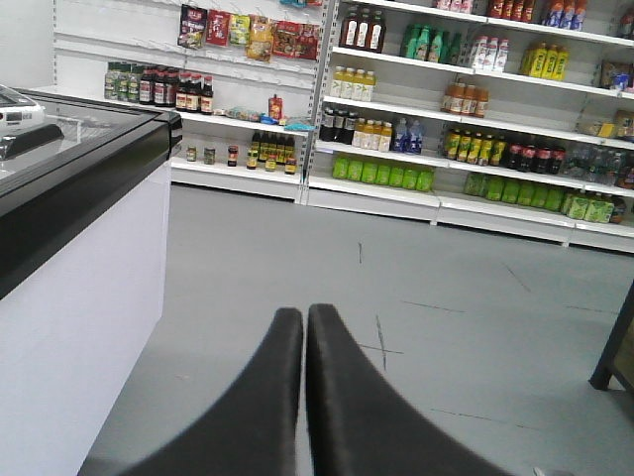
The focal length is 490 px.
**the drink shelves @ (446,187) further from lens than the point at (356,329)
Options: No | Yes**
Yes

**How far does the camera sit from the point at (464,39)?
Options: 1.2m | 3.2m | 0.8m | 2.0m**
3.2m

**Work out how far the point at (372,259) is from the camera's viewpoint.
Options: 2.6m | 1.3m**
2.6m

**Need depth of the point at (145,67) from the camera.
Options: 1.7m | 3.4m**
3.4m

